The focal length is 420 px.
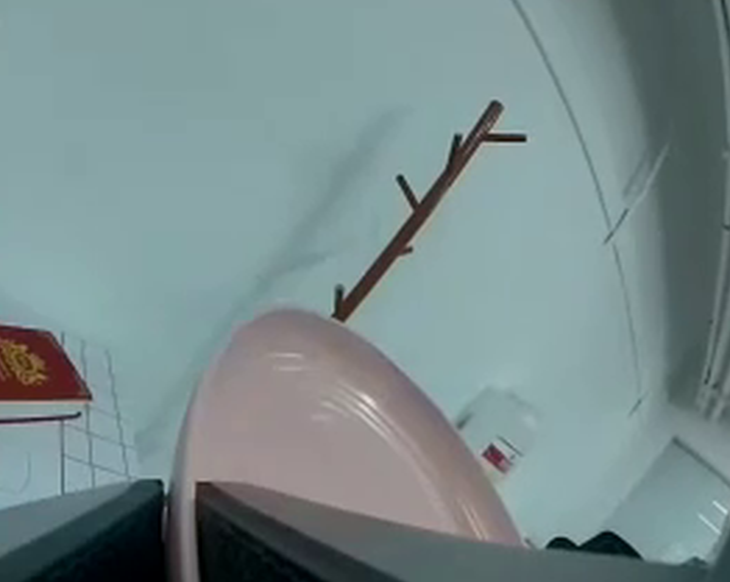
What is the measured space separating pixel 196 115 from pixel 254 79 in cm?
14.1

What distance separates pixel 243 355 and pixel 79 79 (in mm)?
704

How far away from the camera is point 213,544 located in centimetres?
8.9

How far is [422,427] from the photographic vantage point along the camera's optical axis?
242 mm

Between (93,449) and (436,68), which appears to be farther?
(436,68)

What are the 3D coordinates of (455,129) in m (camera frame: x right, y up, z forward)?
(0.255, 0.415, 1.134)

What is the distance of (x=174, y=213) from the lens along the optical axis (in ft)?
2.499

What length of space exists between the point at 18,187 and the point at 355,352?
28.14 inches

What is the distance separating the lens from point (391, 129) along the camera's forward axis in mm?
1006

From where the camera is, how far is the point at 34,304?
647 millimetres

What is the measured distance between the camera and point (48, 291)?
657 millimetres

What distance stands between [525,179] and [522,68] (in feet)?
1.110

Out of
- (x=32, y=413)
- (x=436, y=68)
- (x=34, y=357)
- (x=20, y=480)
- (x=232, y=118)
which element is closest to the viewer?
(x=20, y=480)

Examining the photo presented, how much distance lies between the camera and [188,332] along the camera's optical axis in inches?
35.12

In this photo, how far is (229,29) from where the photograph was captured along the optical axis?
0.687 m

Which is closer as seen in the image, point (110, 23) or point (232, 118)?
point (110, 23)

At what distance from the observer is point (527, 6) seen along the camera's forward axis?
114.6cm

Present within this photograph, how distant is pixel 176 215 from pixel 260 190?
0.189m

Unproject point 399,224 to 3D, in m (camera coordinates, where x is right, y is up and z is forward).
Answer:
(0.093, 0.172, 1.140)

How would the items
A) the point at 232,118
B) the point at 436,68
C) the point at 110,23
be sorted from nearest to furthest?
the point at 110,23 < the point at 232,118 < the point at 436,68

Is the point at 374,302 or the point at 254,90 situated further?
the point at 374,302

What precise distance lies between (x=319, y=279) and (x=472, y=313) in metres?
0.658

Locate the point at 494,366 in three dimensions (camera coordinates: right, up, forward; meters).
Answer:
(0.515, -0.290, 1.760)
